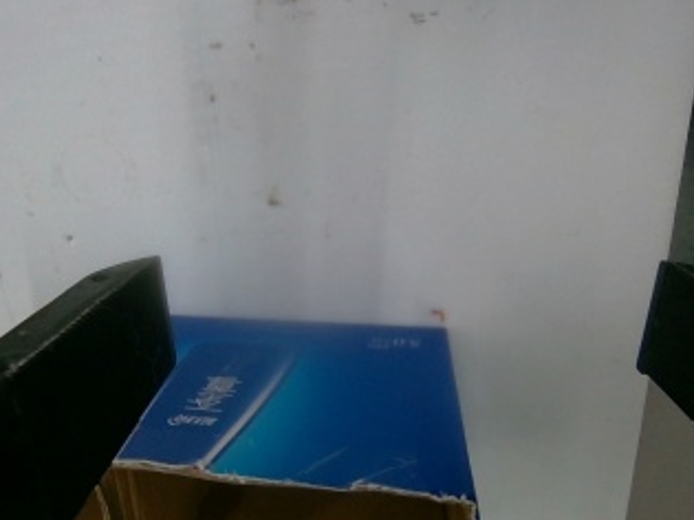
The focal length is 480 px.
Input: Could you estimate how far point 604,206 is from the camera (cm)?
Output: 29.8
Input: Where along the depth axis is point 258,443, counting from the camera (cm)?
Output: 20.4
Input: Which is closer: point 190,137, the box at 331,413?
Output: box at 331,413
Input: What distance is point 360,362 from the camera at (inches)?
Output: 11.0
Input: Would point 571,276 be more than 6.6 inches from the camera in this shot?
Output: Yes
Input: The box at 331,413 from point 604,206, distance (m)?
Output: 0.213
